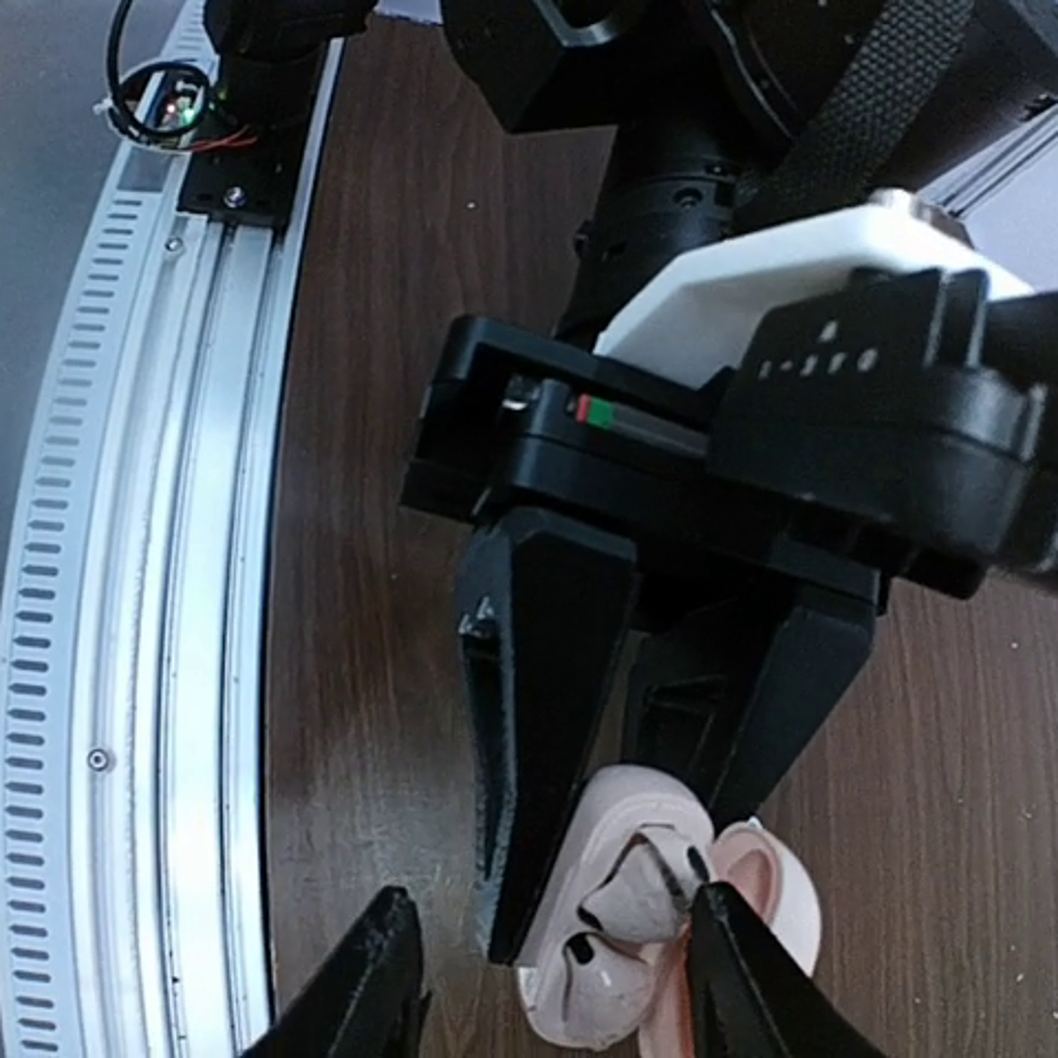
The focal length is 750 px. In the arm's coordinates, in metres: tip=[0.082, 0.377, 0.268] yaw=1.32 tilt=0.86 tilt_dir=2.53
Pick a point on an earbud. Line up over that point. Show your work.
Earbud: pixel (609, 992)
Going straight down, the gripper lands at: (508, 907)
Gap right in the picture ≈ 0.011 m
Gap up in the picture ≈ -0.013 m
Picture right, in the arm's axes = (cos(yaw), sin(yaw)) = (cos(1.32), sin(1.32)) = (0.248, 0.969)
Picture up, in the arm's axes = (-sin(yaw), cos(yaw)) = (-0.969, 0.248)
Move = gap right × picture right + gap up × picture up = 0.011 × (0.248, 0.969) + (-0.013) × (-0.969, 0.248) = (0.015, 0.007) m
New position = tip + move = (0.082, 0.377) + (0.015, 0.007) = (0.097, 0.384) m
Length of the move = √(0.015² + 0.007²) = 0.017 m
Lined up before moving (within 0.02 m)? 0.017 < 0.02, so yes
